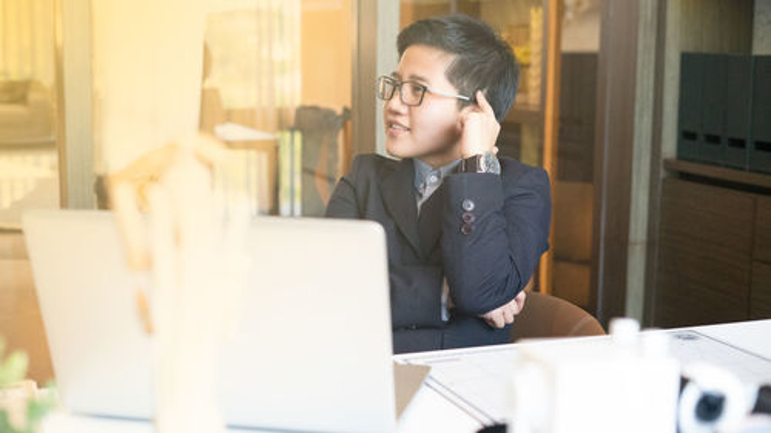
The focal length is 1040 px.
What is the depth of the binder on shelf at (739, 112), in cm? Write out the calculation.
Endpoints: (739, 55), (735, 167)
True span ~ 35.7 cm
Span in pixels = sqrt((739 - 735)**2 + (167 - 55)**2) = 112 px
Distance from the camera = focal length * true span / span in pixels = 1040 * 35.7 / 112 = 331.5 cm
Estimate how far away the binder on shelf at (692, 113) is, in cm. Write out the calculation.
Endpoints: (692, 53), (687, 160)
True span ~ 36.3 cm
Span in pixels = sqrt((692 - 687)**2 + (160 - 53)**2) = 107 px
Distance from the camera = focal length * true span / span in pixels = 1040 * 36.3 / 107 = 352.8 cm
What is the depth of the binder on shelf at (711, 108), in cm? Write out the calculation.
Endpoints: (715, 53), (712, 164)
True span ~ 36.2 cm
Span in pixels = sqrt((715 - 712)**2 + (164 - 53)**2) = 111 px
Distance from the camera = focal length * true span / span in pixels = 1040 * 36.2 / 111 = 339.2 cm
